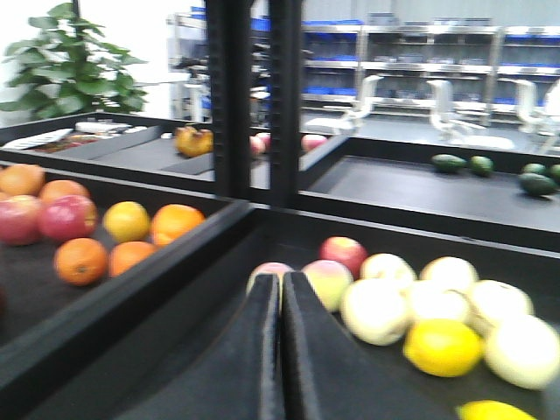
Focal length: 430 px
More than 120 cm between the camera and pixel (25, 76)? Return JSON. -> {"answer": true}
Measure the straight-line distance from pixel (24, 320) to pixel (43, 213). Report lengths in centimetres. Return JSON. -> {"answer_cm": 25.9}
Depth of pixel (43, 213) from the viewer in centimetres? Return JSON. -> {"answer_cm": 80.2}
